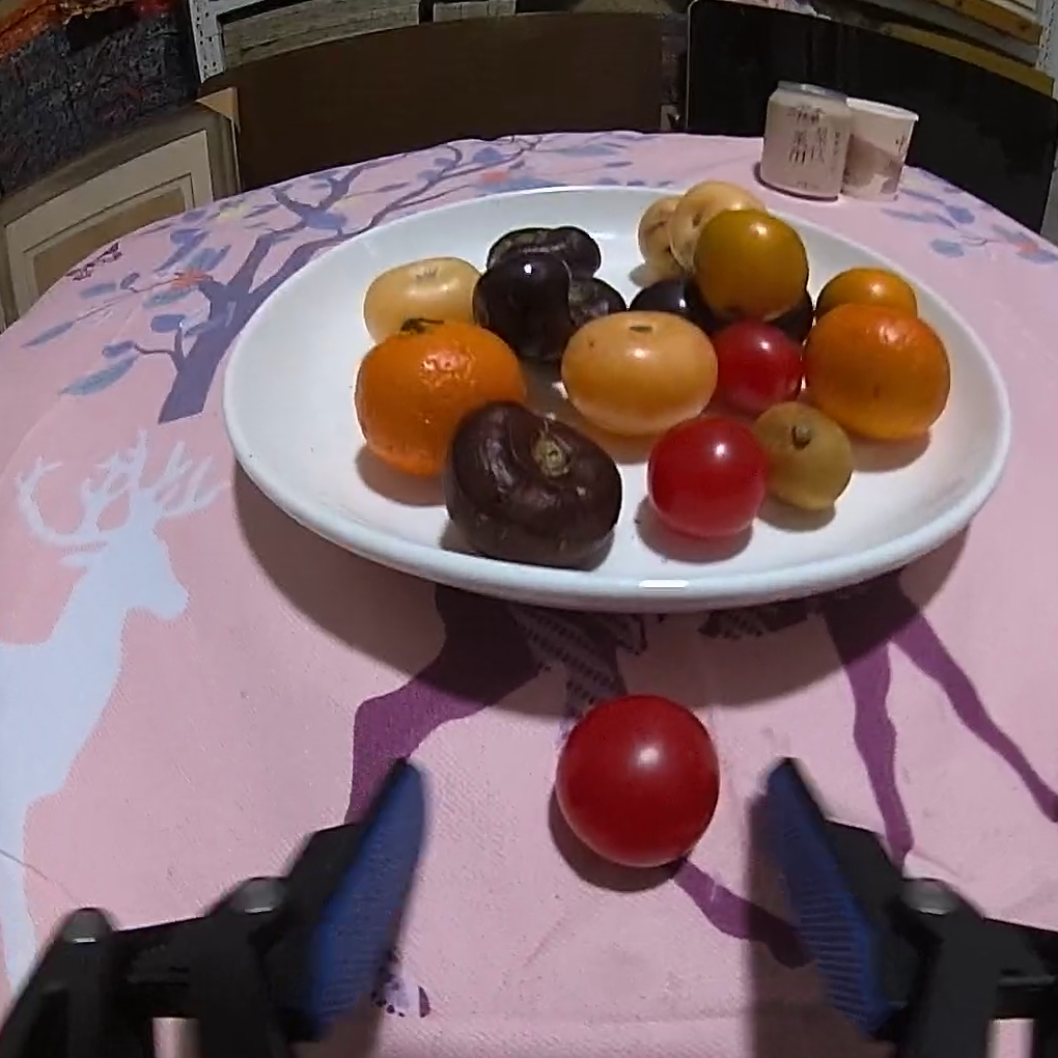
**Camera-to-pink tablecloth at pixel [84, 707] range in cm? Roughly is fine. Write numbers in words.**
Thirteen centimetres.

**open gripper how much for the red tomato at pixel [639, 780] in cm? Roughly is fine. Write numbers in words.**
Three centimetres.

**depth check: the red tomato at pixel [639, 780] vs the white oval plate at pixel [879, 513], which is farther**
The white oval plate.

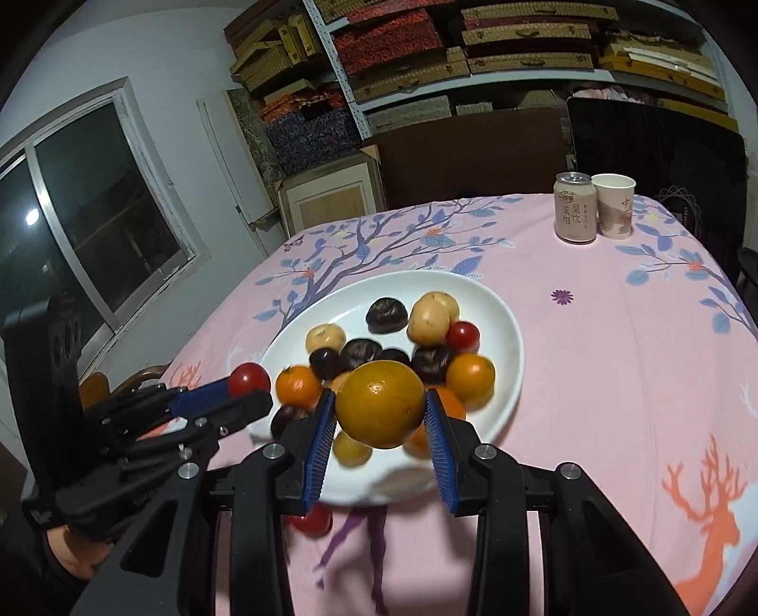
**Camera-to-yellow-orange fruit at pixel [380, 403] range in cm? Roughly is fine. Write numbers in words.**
Ten centimetres.

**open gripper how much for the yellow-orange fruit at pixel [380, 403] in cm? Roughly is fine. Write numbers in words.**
Four centimetres.

